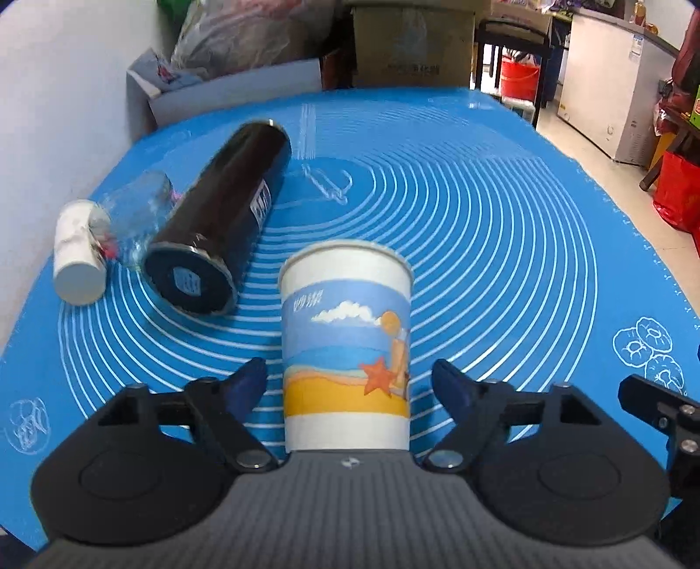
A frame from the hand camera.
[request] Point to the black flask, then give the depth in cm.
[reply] (219, 219), 19 centimetres
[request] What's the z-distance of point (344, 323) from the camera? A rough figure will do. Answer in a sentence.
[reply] Relative to the camera, point (344, 323) sits at a depth of 12 centimetres.
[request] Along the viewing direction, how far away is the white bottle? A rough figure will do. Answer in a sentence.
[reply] As far as I can tell, the white bottle is 20 centimetres from the camera.
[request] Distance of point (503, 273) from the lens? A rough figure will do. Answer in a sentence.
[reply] As far as I can tell, point (503, 273) is 22 centimetres from the camera.
